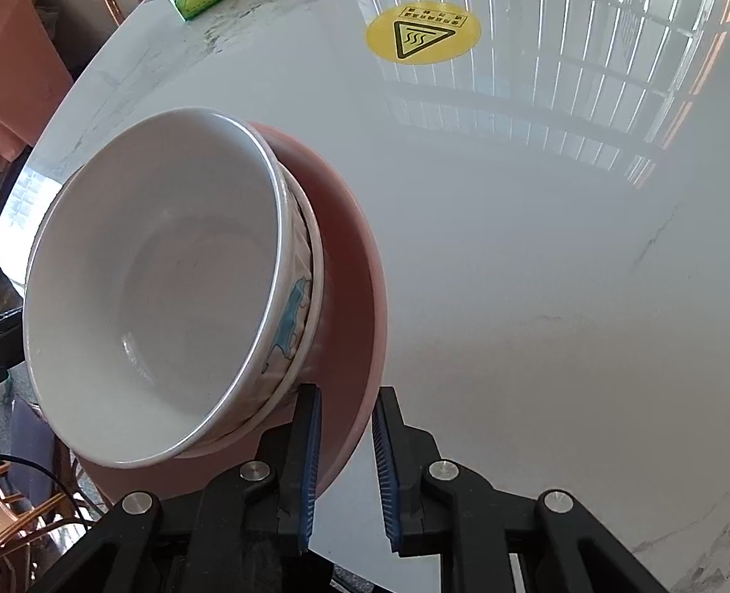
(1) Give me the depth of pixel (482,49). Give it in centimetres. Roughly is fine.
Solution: about 25cm
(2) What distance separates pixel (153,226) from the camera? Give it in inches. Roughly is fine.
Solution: about 5in
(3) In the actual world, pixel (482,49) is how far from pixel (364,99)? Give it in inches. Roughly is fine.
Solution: about 4in
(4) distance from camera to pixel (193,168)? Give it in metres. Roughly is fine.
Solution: about 0.13m
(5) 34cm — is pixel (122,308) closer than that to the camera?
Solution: yep
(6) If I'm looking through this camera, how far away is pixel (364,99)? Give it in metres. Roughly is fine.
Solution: about 0.26m
